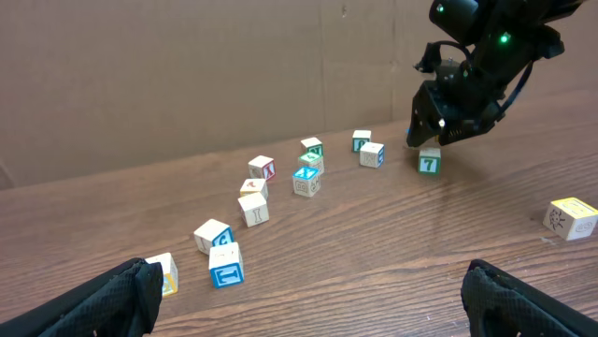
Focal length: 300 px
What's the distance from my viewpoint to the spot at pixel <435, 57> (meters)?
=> 0.427 m.
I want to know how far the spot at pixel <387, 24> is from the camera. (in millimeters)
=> 576 mm.
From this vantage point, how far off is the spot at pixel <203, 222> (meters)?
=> 0.413 m.
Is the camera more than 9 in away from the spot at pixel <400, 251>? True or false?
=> True.
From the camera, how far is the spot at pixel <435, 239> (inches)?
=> 13.4 in.
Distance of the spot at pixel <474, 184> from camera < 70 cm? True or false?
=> True.
